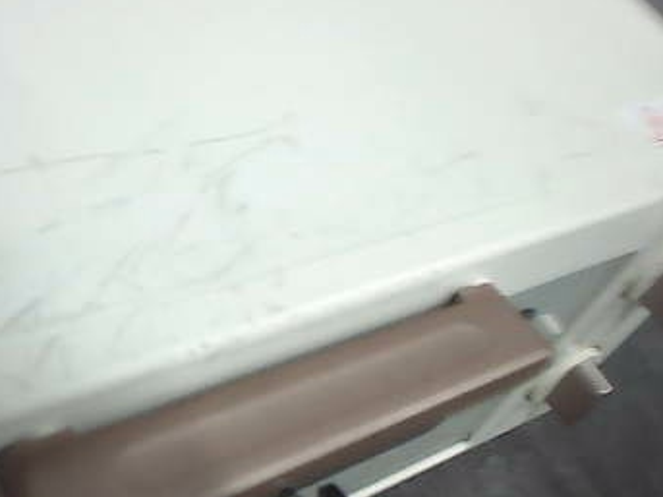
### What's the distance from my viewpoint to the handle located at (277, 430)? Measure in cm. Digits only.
18.9

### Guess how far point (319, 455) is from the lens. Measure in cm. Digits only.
18.8

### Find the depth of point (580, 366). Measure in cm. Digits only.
37.3

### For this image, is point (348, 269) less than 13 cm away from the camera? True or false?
False

